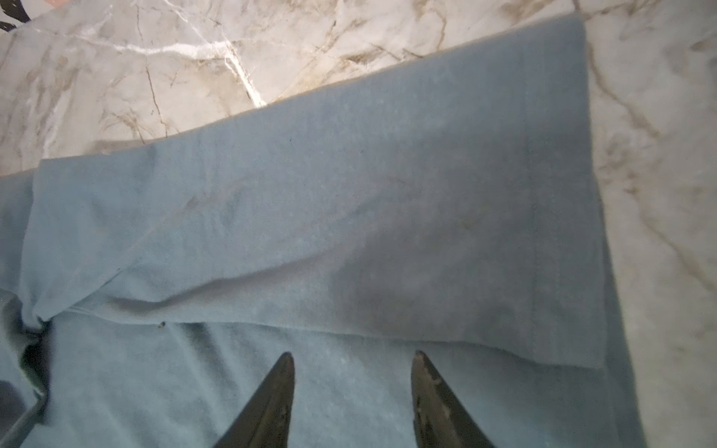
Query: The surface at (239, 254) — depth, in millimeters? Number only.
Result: 154
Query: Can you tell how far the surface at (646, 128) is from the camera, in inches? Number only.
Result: 3.9
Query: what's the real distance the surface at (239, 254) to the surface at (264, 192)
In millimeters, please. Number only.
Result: 39
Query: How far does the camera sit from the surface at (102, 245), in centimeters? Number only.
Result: 19.8
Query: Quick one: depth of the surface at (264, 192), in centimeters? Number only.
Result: 15.5
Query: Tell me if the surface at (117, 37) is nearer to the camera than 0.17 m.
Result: No.
